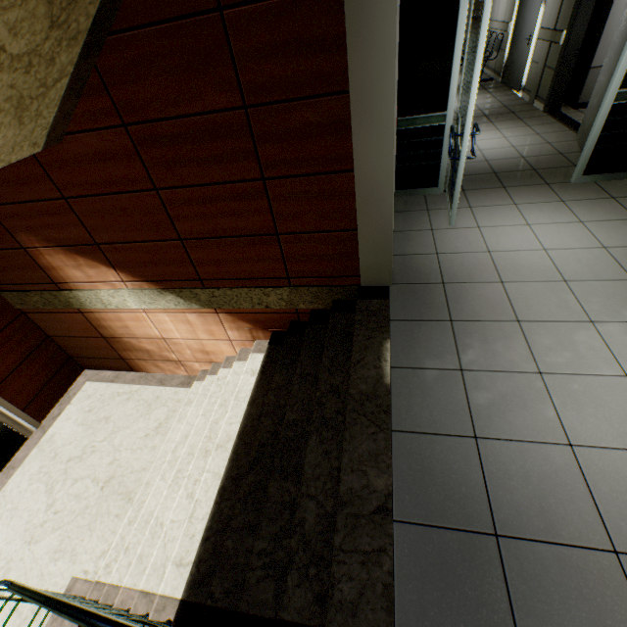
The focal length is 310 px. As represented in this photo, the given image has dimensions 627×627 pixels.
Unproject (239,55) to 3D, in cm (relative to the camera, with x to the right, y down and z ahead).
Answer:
(-47, -165, 201)

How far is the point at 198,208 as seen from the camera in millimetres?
2824

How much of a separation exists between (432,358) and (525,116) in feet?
21.3

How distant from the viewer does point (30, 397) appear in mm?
4520

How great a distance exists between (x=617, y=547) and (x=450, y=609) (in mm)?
844

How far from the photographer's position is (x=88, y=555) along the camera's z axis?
331cm

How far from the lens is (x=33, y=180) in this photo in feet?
9.51

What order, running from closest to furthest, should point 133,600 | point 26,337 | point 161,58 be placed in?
point 161,58
point 133,600
point 26,337

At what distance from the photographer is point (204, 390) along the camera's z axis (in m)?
4.21

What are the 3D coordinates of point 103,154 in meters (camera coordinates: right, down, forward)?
(-1.75, -1.33, 2.61)

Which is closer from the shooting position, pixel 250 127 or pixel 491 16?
pixel 250 127

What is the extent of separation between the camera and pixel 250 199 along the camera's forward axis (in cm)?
268

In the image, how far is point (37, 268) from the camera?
12.3ft

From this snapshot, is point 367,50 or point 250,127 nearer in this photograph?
point 367,50

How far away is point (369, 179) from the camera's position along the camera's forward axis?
7.82ft

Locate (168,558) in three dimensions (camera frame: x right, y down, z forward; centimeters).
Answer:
(-119, 202, 258)

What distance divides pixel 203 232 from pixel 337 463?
2336mm

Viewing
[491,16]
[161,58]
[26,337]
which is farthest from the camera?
[491,16]

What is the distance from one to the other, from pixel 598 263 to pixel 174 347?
16.1 feet

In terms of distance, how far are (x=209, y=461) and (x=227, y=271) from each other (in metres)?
1.87

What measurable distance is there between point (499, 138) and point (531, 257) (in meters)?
3.64

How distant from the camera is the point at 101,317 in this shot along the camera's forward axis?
423cm
